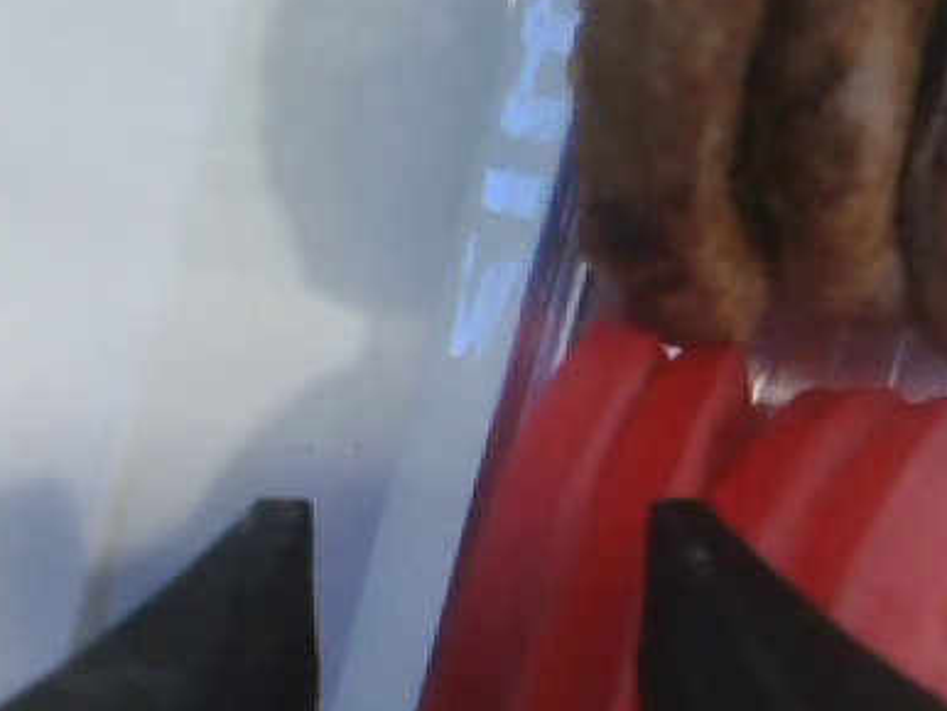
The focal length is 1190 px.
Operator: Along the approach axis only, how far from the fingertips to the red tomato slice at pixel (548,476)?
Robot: The gripper's remaining advance to be level with the red tomato slice at pixel (548,476) is 0.009 metres.
